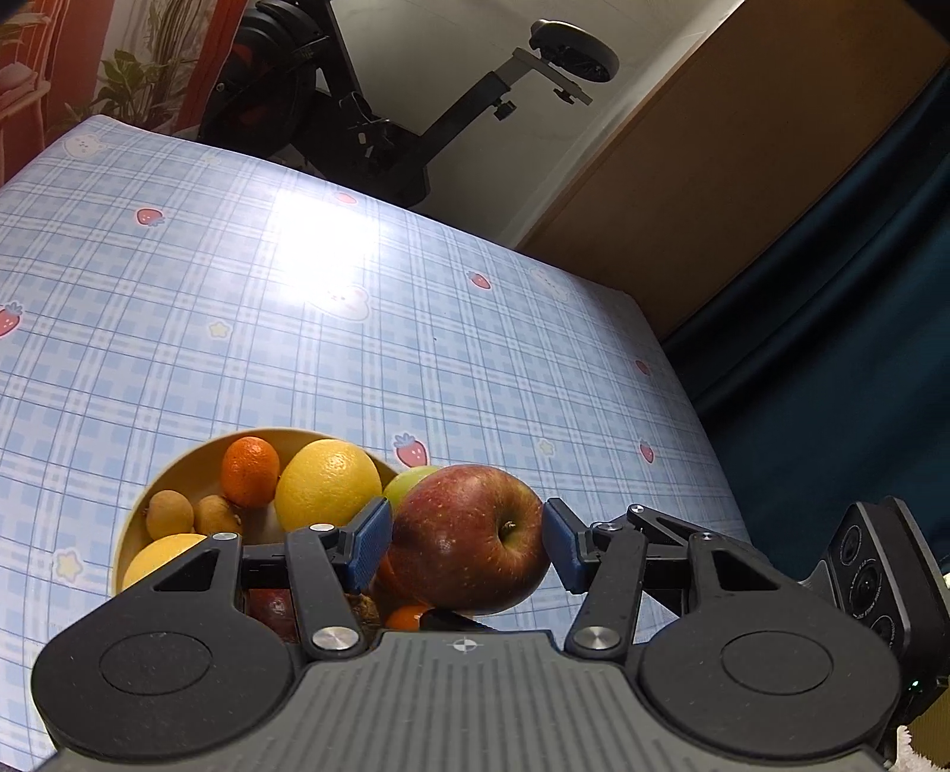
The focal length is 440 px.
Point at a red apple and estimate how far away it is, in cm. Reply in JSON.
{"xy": [466, 548], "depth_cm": 14.1}
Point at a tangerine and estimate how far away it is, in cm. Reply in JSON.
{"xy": [252, 462], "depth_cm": 20.2}
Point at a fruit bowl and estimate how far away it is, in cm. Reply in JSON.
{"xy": [193, 472], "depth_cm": 19.9}
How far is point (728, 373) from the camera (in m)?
0.683
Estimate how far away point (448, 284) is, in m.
0.453
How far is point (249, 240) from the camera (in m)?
0.336
